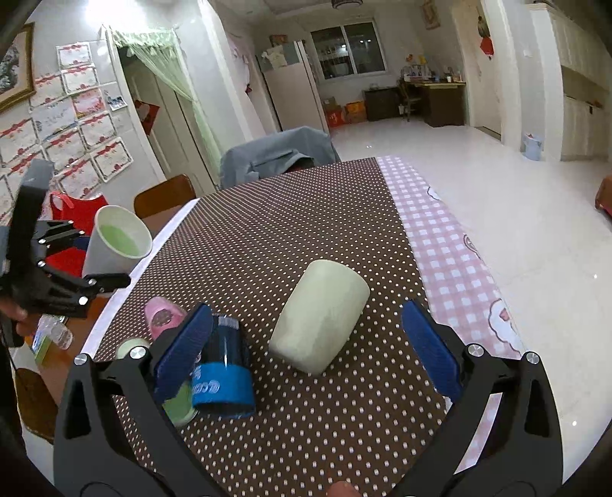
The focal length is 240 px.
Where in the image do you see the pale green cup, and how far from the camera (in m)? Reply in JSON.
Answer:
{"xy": [321, 317], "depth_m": 0.200}

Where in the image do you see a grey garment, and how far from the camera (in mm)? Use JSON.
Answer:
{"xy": [275, 152], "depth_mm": 885}

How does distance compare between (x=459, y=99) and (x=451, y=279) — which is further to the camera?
(x=459, y=99)

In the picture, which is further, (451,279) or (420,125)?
(420,125)

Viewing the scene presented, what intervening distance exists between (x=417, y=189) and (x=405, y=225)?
127mm

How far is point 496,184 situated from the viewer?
1.445 m

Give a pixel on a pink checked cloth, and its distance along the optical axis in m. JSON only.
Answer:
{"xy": [447, 244], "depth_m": 0.297}

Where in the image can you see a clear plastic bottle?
[55, 337]

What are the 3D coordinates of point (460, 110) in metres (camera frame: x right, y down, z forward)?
(2.319, -1.911, 2.609)

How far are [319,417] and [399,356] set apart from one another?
99 millimetres

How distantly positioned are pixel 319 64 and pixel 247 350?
478.1cm

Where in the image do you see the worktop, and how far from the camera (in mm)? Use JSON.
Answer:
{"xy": [306, 237], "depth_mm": 408}

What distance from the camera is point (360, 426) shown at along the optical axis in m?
0.158

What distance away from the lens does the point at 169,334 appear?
0.076 m

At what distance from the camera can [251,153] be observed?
906 millimetres

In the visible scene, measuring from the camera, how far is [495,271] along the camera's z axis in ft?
3.016

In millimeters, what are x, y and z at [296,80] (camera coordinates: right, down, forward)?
(-149, -2303, 2910)

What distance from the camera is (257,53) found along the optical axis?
2.777 meters

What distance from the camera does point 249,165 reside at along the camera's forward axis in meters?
0.909

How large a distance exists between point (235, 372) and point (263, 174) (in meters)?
0.803

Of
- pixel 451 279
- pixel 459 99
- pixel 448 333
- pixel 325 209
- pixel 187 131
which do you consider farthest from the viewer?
pixel 459 99

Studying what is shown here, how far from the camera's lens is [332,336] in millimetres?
196
